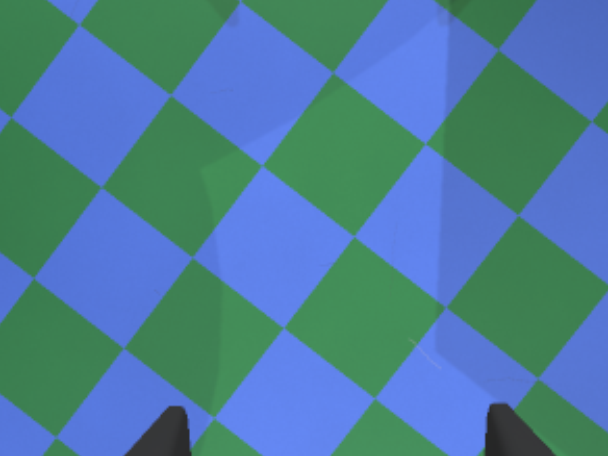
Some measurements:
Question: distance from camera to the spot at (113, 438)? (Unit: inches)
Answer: 8 in.

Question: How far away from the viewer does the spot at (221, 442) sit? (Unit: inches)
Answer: 8 in.

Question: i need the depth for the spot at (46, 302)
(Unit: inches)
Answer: 8 in.

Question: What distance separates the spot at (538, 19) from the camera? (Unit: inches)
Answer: 8 in.

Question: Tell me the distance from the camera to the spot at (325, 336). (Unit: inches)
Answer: 8 in.

